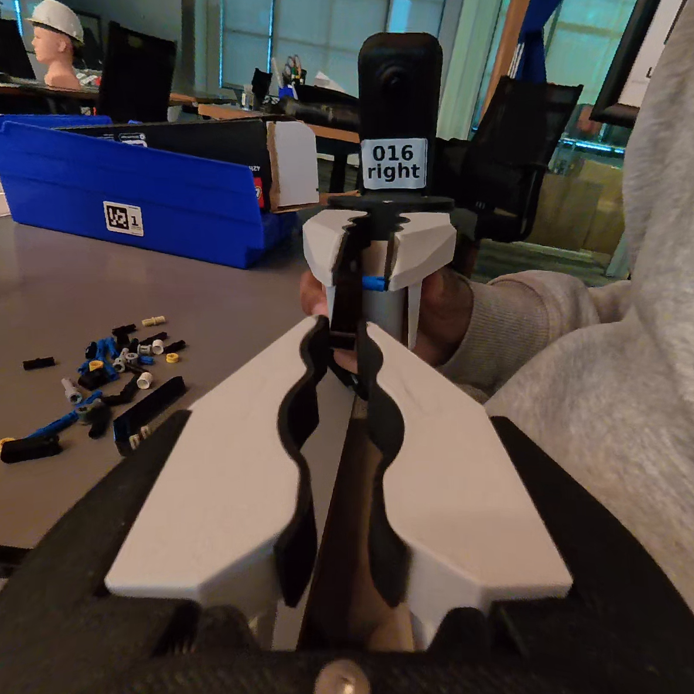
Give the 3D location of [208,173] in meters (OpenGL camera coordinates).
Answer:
(-0.130, 0.160, -0.448)

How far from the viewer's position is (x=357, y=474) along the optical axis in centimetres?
25.0

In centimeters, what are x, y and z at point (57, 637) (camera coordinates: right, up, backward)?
(-3.6, -3.6, -5.7)

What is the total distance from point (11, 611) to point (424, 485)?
0.060m

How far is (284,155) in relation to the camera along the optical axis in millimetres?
497

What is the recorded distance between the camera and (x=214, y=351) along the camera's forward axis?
0.337 metres

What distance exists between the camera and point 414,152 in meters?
0.284

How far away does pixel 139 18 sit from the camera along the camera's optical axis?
4994 millimetres

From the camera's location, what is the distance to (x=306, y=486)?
3.04 inches

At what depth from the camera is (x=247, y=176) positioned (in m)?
0.442

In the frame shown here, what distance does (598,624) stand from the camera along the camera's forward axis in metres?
0.058

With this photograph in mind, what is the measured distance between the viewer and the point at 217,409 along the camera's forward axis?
0.095m

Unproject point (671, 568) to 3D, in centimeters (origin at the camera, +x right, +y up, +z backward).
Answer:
(9.5, -6.5, -13.5)

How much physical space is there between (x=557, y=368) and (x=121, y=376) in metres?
0.251
